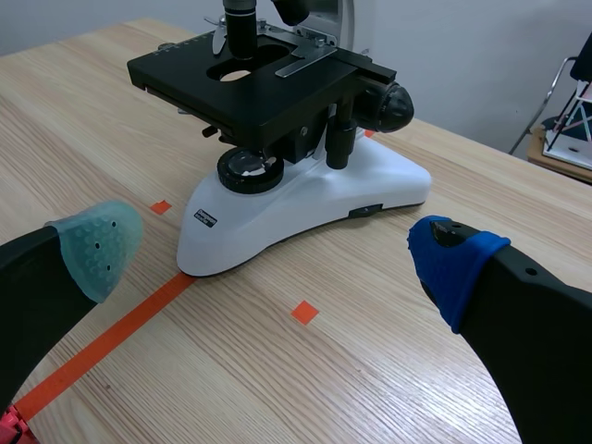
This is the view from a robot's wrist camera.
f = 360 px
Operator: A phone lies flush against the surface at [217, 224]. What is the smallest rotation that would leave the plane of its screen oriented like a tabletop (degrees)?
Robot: 21°
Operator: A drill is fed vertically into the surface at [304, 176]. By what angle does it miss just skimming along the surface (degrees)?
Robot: 58°
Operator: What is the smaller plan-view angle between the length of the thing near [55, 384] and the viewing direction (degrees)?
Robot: 37°
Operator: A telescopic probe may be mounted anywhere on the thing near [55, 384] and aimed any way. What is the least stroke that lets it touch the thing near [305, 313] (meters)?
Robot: 0.104 metres
